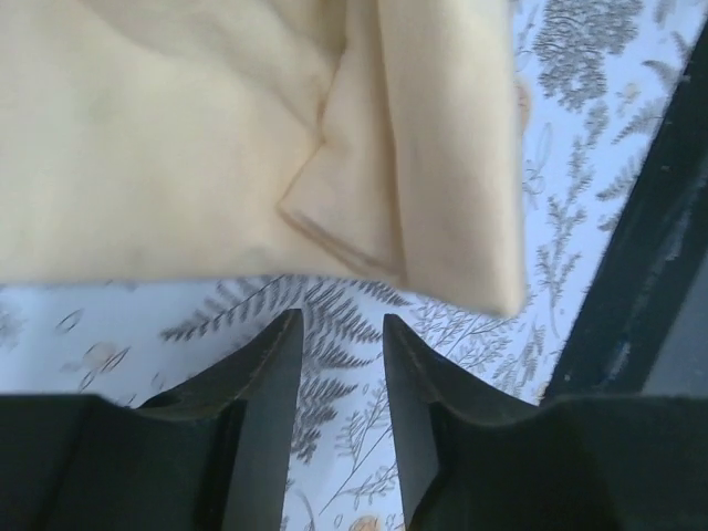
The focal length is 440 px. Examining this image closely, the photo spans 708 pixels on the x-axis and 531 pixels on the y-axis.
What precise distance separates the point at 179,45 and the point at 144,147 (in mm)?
31

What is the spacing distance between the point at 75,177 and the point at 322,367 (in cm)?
11.2

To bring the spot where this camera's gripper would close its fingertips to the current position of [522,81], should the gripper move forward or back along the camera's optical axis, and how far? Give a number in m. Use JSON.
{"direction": "forward", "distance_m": 0.041}

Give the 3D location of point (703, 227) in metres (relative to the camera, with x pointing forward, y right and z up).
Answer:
(0.305, 0.255, 0.030)

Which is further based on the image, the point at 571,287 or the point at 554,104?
the point at 571,287

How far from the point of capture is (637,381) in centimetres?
32.3

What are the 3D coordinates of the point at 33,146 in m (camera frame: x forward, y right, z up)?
(0.115, -0.084, 0.033)

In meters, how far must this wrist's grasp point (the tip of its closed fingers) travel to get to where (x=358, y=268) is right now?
0.024

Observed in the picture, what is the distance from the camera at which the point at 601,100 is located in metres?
0.219

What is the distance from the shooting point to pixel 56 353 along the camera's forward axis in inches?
5.19

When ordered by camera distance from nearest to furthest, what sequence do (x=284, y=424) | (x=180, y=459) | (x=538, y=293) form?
(x=180, y=459) < (x=284, y=424) < (x=538, y=293)

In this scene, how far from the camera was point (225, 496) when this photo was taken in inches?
2.50

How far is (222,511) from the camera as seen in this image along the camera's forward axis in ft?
0.219

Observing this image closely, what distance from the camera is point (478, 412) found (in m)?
0.067

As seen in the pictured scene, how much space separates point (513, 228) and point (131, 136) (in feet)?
0.365

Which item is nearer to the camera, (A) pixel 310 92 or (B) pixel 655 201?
(A) pixel 310 92

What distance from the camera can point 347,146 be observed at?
5.56 inches

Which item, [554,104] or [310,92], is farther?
[554,104]

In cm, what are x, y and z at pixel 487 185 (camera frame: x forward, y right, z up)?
(11.1, 3.7, 2.2)

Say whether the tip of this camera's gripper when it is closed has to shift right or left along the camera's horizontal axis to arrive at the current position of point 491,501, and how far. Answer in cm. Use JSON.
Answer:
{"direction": "right", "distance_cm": 1.9}

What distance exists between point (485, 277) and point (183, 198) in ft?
0.310

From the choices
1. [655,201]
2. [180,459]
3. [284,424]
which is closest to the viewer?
[180,459]

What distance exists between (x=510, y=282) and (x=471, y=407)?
5.5 centimetres

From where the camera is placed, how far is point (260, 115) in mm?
142

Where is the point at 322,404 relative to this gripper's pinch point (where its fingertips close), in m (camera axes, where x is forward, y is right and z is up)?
(0.037, -0.008, -0.040)

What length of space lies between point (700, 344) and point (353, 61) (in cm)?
39.4

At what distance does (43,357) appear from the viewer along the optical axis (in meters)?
0.130
